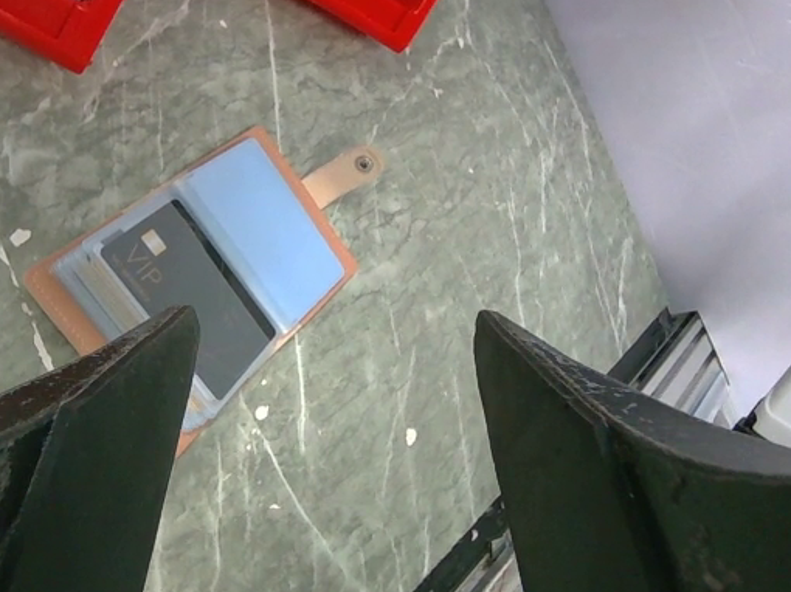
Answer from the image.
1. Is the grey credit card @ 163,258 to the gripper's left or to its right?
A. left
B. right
A. left
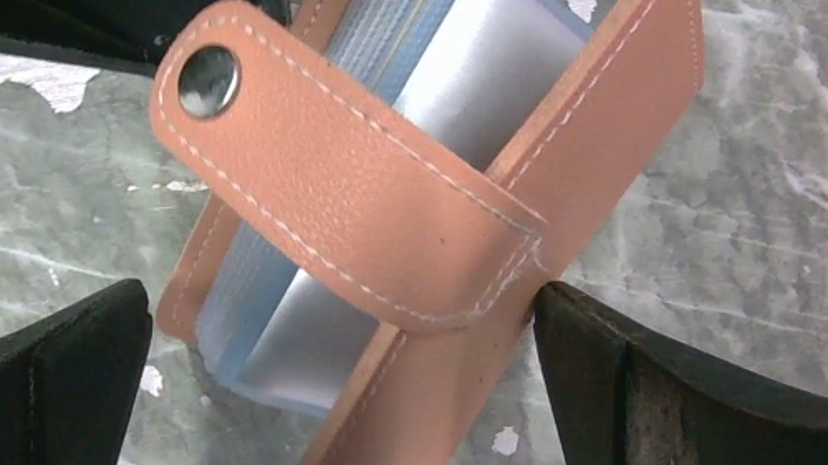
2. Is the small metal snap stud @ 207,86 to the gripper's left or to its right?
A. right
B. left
B. left
